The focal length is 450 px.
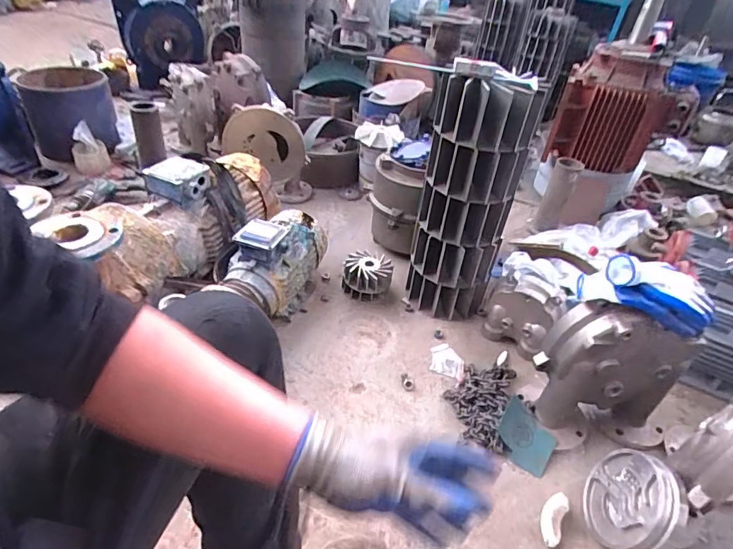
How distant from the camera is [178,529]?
0.79 meters

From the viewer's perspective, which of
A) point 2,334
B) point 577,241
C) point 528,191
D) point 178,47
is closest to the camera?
point 2,334

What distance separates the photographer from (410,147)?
1413mm

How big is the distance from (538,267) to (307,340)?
0.67 meters

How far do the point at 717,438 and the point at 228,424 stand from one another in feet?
2.60

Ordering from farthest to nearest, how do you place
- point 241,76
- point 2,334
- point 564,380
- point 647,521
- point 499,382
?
point 241,76 > point 499,382 > point 564,380 > point 647,521 > point 2,334

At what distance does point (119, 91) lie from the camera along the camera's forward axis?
2.27 meters

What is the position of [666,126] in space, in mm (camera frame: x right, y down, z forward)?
(1070, -526, 1605)

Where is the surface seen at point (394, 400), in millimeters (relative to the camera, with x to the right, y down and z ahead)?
(65, 291, 1037)

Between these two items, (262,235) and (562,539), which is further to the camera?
(262,235)

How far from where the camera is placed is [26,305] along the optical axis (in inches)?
12.33

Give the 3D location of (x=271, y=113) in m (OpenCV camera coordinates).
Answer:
(-0.308, -0.523, 1.461)

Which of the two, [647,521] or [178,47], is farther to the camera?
[178,47]

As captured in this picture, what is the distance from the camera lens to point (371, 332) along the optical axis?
1.20 meters

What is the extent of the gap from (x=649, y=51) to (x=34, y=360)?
6.390ft

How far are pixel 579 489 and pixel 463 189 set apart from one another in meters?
0.69

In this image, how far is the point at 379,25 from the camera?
7.616 feet

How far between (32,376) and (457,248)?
3.063 feet

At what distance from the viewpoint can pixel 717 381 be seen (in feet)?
3.72

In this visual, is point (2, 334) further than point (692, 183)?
No

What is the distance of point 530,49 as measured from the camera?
7.396 ft

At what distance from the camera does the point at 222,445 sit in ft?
1.30

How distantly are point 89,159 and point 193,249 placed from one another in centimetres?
90.7
